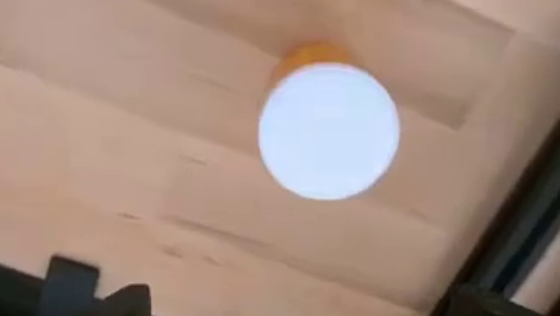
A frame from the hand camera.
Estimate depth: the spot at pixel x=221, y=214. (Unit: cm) It's 26.2 centimetres away.
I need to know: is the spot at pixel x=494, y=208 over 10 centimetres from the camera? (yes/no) yes
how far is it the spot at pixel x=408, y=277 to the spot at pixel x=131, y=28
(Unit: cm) Somewhere around 17.5 centimetres.
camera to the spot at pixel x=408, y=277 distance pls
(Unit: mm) Roughly 274 millimetres from the viewpoint.
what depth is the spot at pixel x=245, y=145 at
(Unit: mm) 249 millimetres or so.
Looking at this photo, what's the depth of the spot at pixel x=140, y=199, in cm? 25.9 centimetres or so.
